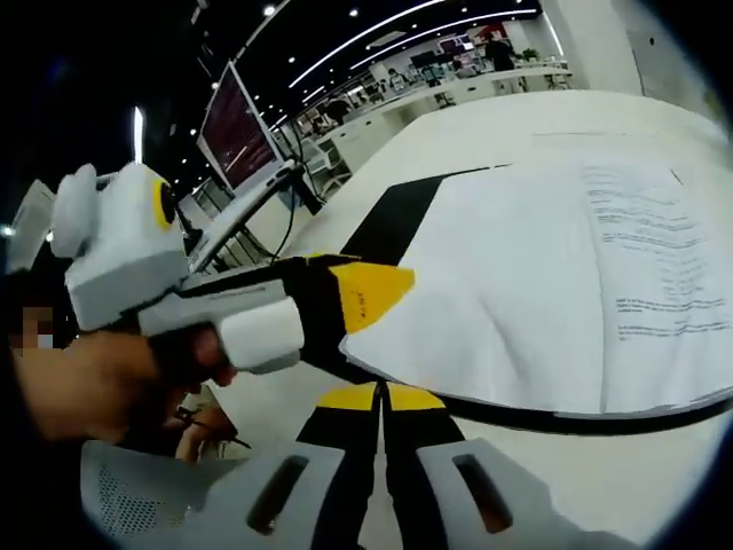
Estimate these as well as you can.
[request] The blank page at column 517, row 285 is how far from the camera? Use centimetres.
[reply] 15.4 centimetres.
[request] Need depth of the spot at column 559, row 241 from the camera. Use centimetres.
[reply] 15.3 centimetres.
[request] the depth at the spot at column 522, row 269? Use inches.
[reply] 6.3 inches.
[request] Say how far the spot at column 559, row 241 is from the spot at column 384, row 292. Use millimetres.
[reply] 155 millimetres.
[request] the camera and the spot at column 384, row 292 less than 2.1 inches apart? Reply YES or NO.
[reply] NO.
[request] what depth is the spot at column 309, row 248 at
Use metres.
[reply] 0.399 metres.
